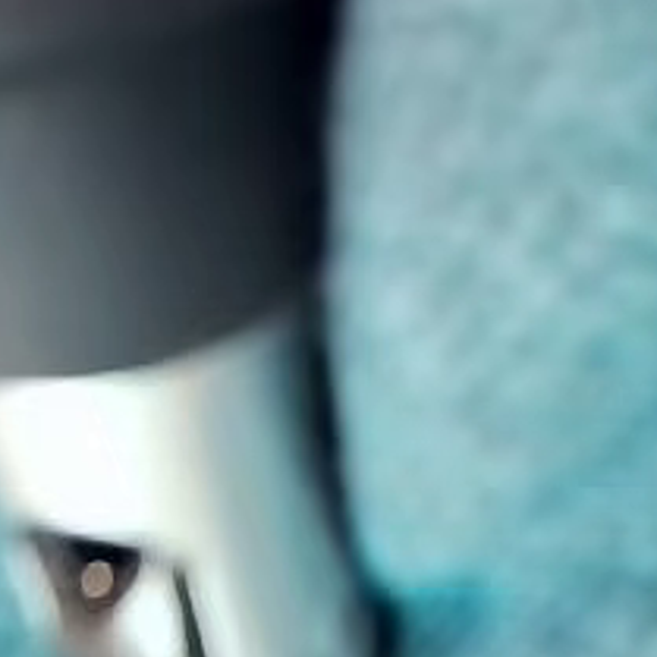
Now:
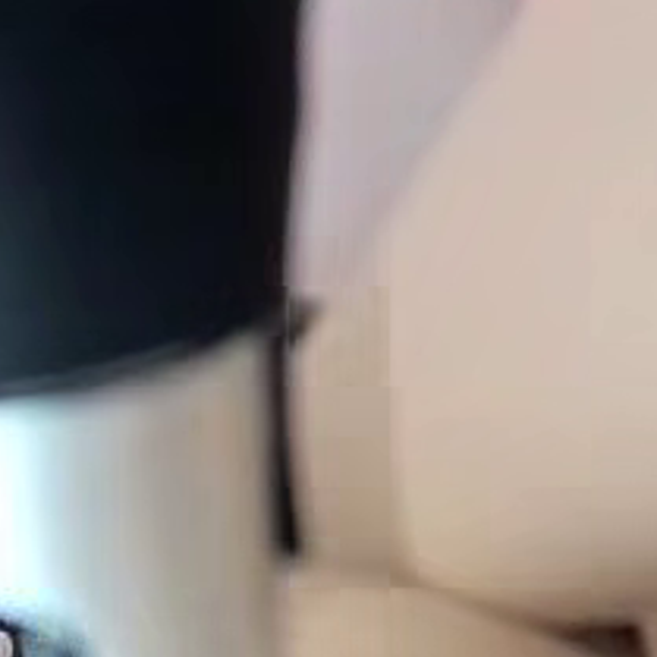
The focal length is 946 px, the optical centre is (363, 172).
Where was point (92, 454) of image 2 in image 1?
moved
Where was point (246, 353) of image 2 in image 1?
on the gripper
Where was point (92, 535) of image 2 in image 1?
moved
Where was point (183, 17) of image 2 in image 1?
on the gripper
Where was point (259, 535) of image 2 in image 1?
on the gripper
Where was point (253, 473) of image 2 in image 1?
on the gripper
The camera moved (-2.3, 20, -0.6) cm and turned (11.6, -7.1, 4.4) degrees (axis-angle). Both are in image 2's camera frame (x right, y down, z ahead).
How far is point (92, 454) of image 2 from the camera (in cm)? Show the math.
Match in image 1: it moved, so can't triangulate
Depth ≈ 6.0 cm
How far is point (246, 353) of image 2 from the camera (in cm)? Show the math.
Match in image 1: it moves with the camera, so can't triangulate
Depth ≈ 6.5 cm
